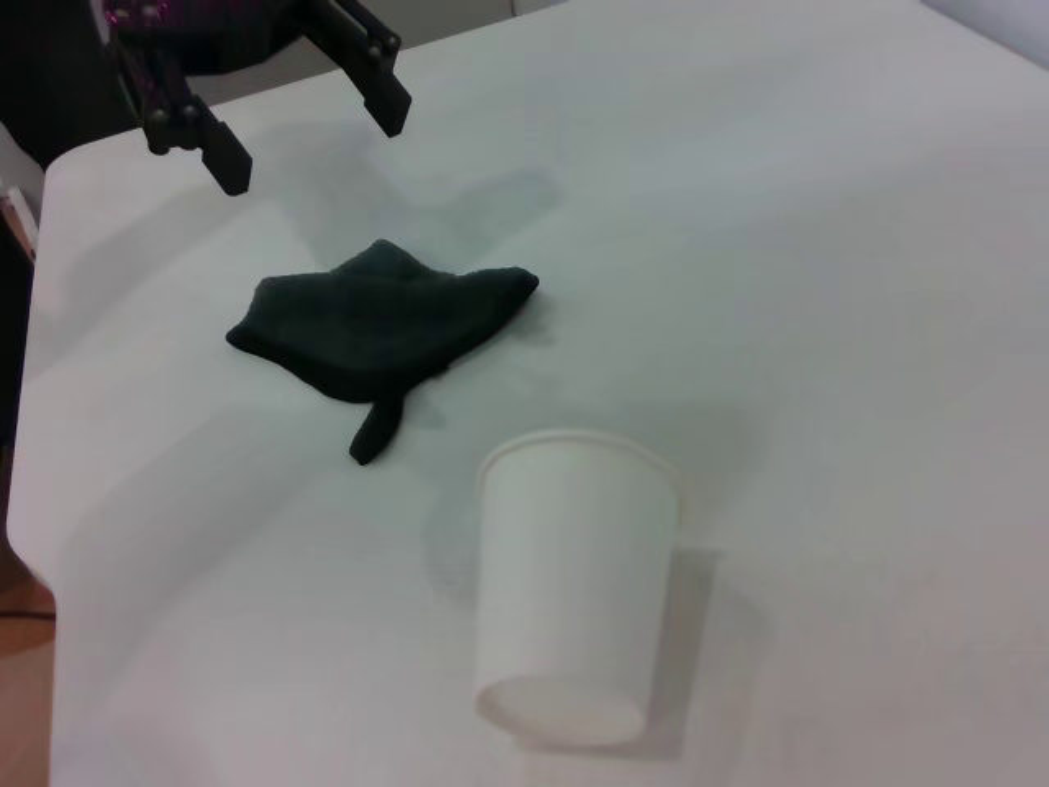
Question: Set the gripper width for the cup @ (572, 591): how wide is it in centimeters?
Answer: 6.1

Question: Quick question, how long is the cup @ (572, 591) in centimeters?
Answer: 10.2

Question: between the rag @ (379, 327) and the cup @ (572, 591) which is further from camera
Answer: rag

